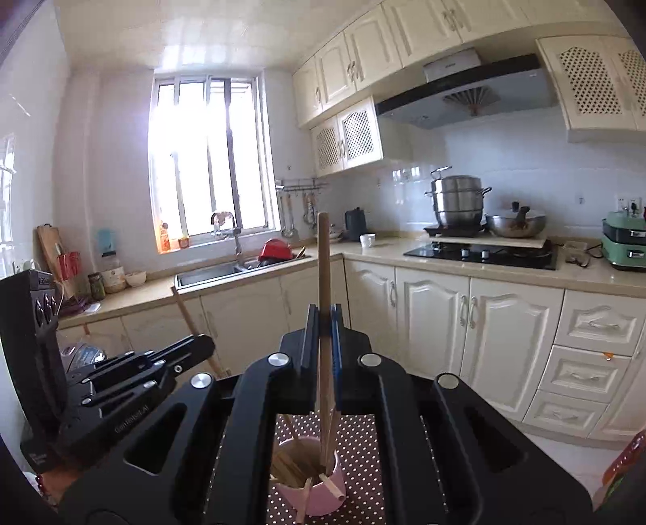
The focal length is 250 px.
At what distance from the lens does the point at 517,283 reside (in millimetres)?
682

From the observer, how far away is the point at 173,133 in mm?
1437

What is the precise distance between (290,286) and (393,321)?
58.0cm

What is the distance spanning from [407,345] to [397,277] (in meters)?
0.380

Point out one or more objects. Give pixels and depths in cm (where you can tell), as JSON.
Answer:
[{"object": "green appliance", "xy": [623, 242]}, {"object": "dotted cloth", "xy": [360, 444], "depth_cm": 30.4}, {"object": "pink cup", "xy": [319, 492]}]

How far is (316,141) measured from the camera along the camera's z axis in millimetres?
1932

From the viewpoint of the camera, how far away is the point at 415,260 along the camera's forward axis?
1.080 meters

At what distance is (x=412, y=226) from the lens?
1.721m

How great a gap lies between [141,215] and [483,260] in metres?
1.894

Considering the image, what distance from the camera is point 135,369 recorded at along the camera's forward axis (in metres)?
0.124

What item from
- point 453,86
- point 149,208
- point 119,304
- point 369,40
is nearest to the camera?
point 453,86

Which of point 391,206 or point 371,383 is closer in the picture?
point 371,383

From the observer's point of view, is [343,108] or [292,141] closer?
[343,108]

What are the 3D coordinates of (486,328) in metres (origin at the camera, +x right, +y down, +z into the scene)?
(0.648, 0.314, 0.807)

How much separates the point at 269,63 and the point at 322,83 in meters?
0.554

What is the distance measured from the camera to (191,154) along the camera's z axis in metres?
1.541

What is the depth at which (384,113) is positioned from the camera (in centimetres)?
111.4

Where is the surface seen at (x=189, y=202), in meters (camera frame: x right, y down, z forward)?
(-0.958, -0.335, 1.567)
